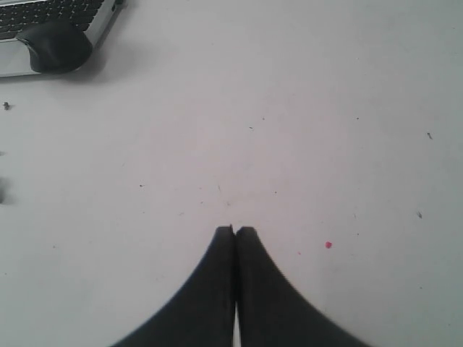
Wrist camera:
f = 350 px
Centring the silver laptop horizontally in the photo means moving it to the right.
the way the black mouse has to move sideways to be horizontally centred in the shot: right.
